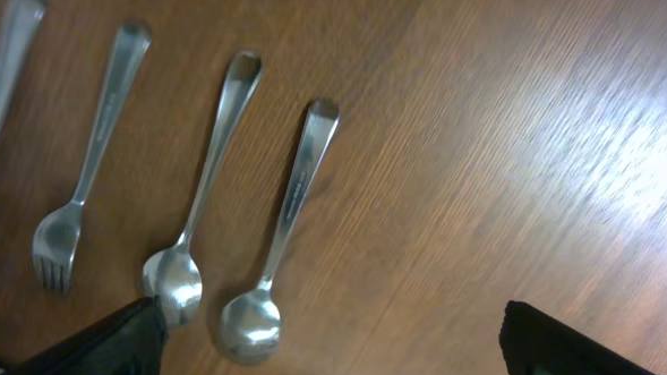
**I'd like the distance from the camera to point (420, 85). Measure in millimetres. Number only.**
220

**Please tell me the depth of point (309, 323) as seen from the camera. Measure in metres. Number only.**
0.245

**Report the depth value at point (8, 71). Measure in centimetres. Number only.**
22.2

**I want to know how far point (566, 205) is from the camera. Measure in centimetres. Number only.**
23.0

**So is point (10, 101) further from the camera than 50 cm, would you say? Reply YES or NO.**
NO.

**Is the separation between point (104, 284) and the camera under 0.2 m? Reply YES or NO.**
NO.

